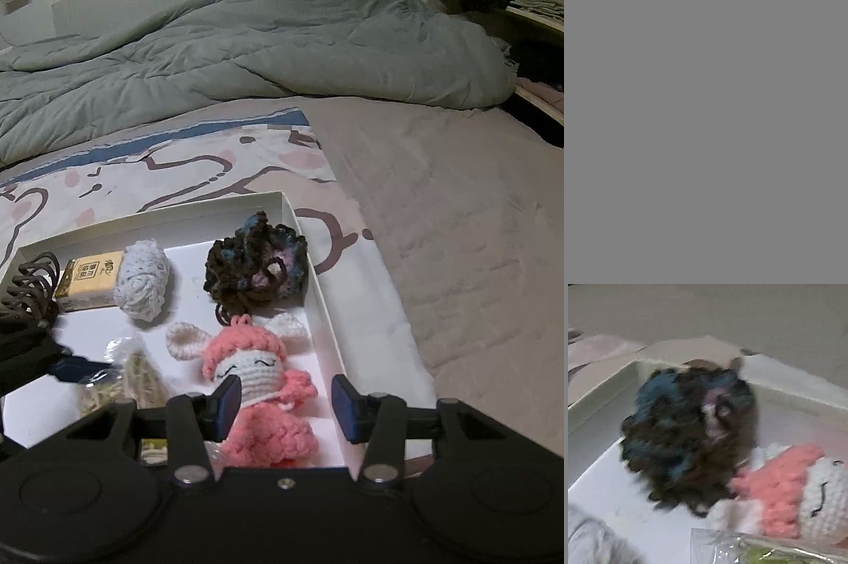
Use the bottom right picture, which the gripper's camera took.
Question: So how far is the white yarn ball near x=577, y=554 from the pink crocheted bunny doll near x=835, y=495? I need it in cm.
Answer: 12.8 cm.

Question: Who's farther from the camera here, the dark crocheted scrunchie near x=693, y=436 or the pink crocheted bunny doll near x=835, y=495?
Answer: The dark crocheted scrunchie.

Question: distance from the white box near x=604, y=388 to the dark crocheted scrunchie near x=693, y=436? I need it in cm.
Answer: 10.0 cm.

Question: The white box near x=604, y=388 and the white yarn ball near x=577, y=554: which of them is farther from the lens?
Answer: The white box.

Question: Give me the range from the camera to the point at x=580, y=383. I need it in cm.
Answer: 36.2 cm.

